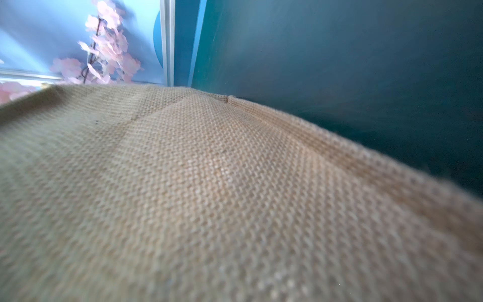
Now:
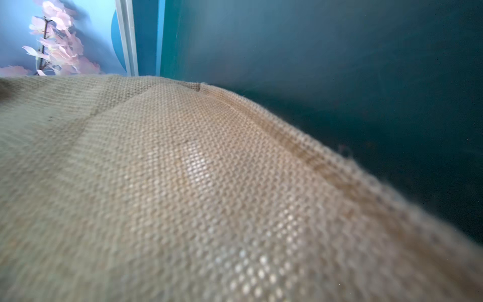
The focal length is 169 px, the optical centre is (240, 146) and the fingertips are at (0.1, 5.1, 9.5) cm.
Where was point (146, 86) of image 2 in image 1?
[181, 96]
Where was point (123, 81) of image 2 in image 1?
[160, 90]
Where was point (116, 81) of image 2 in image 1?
[153, 90]
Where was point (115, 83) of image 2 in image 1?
[153, 92]
